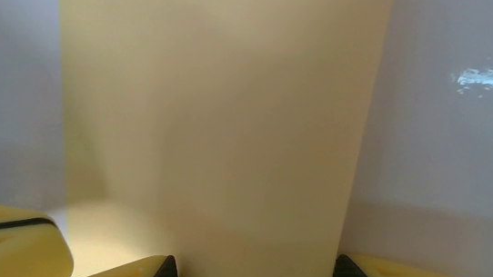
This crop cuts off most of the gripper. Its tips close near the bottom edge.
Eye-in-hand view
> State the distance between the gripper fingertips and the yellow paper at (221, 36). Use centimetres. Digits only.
6.0
